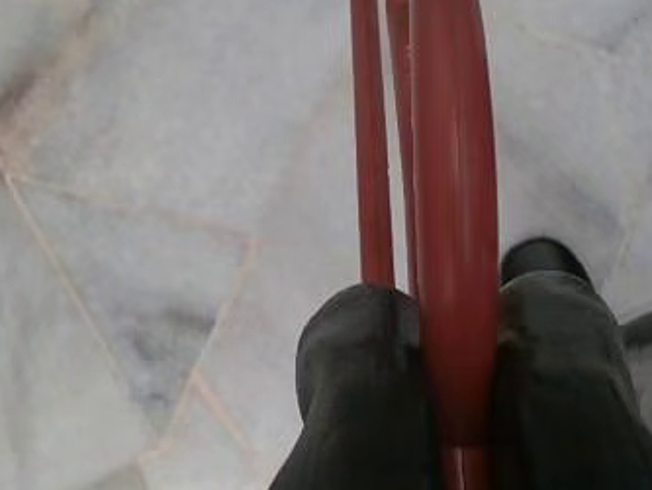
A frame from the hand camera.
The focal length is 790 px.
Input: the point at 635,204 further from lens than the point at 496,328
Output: Yes.
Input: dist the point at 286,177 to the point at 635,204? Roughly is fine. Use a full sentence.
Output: From the point at 286,177 to the point at 635,204 it is 28 cm.
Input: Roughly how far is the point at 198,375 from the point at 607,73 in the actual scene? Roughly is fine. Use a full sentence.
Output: The real-world distance between the point at 198,375 and the point at 607,73 is approximately 41 cm.
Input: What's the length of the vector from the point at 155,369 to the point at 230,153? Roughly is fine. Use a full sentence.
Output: The Euclidean distance from the point at 155,369 to the point at 230,153 measures 19 cm.
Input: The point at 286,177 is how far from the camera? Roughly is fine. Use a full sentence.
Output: The distance from the camera to the point at 286,177 comes out to 65 cm.
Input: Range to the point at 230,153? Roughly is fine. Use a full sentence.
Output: The z-distance from the camera to the point at 230,153 is 66 cm.
